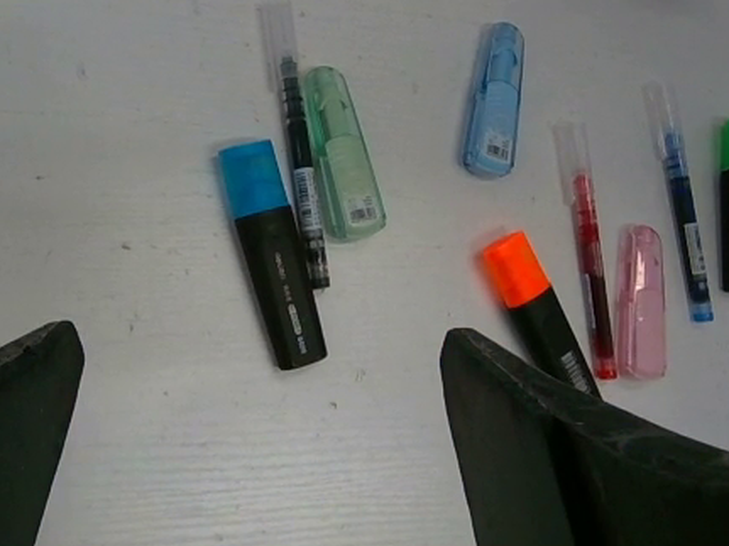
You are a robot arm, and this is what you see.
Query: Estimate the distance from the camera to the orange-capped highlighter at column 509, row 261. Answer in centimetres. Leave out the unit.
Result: 33.5
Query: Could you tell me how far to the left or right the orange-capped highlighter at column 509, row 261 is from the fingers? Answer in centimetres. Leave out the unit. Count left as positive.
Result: -12.0
